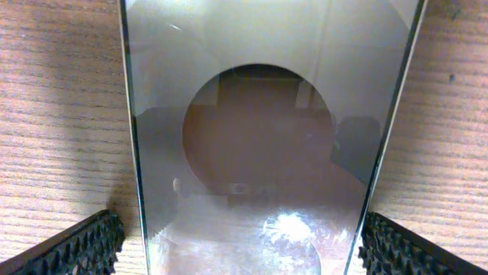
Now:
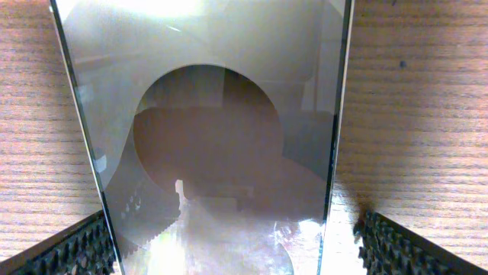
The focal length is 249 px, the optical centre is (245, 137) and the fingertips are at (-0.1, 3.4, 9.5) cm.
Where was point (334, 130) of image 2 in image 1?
[383, 139]
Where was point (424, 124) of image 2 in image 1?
[462, 136]
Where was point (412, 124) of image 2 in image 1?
[451, 135]
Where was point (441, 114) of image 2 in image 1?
[478, 128]
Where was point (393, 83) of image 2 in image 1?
[439, 95]
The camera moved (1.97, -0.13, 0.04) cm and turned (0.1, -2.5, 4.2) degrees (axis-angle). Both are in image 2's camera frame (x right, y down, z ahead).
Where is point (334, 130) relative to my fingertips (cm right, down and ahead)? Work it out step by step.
Match in image 1: (383, 139)
Lens distortion: small
Without the rotation = (383, 139) rotated by (-0.1, 2.5, -4.2) degrees = (397, 129)
Disparity in x = 397 - 334 = 63 px
Pixels from centre = 397 - 245 = 152 px
Depth = (focal length × move right - pixels from centre × move ahead) / disparity = (249 × 1.97 - 152 × 0.04) / 63 = (490.53 - 6.08) / 63 = 484.45 / 63 = 7.7 cm
Right of the camera = (x - centre x) × depth / focal length = (334 - 245) × 7.7 / 249 = 2.8 cm
Down from the camera = (y - centre y) × depth / focal length = (130 - 137) × 7.7 / 249 = -0.2 cm
Offset = (right, down, depth) - fingertips = (2.8, -0.2, 7.7) - (-0.1, 3.4, 9.5) = (2.9, -3.6, -1.8) cm
Between the fingers? no
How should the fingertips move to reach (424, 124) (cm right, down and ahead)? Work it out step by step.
Match in image 1: (462, 136)
Lens distortion: small
Without the rotation = (462, 136) rotated by (-0.1, 2.5, -4.2) degrees = (481, 119)
Disparity in x = 481 - 424 = 57 px
Pixels from centre = 481 - 245 = 236 px
Depth = (focal length × move right - pixels from centre × move ahead) / disparity = (249 × 1.97 - 236 × 0.04) / 57 = (490.53 - 9.44) / 57 = 481.09 / 57 = 8.4 cm
Right of the camera = (x - centre x) × depth / focal length = (424 - 245) × 8.4 / 249 = 6.0 cm
Down from the camera = (y - centre y) × depth / focal length = (124 - 137) × 8.4 / 249 = -0.4 cm
Offset = (right, down, depth) - fingertips = (6.0, -0.4, 8.4) - (-0.1, 3.4, 9.5) = (6.1, -3.8, -1.1) cm
Between the fingers? no
